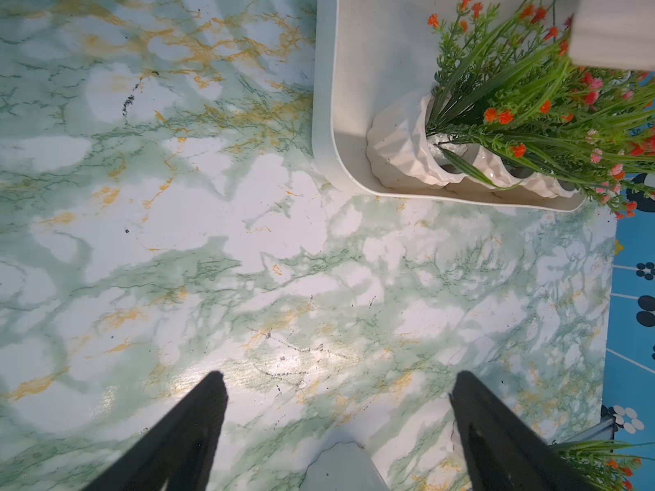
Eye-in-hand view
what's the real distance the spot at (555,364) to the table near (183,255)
61.3 cm.

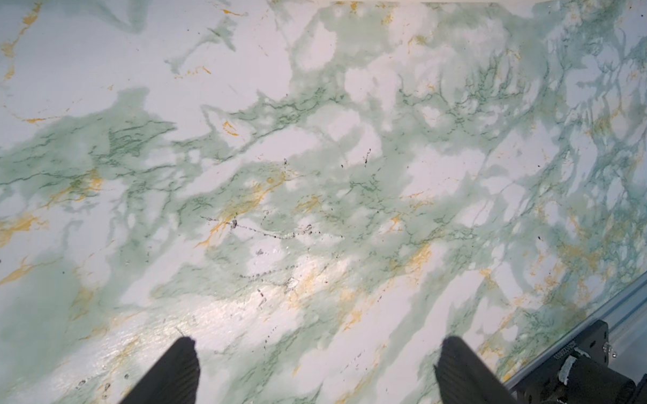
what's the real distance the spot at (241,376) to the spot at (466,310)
24.8 cm.

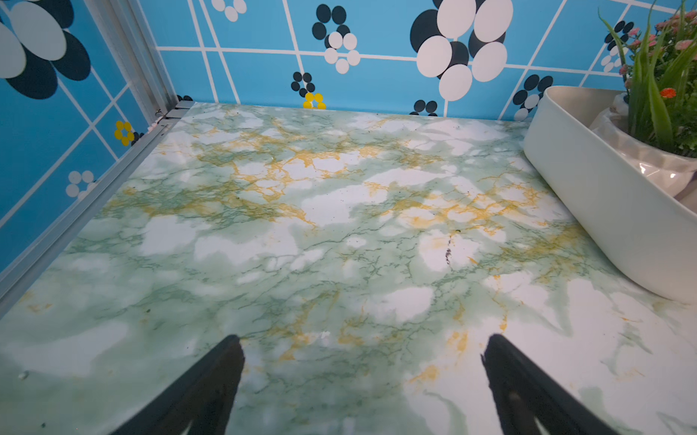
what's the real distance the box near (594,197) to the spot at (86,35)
57.6 cm.

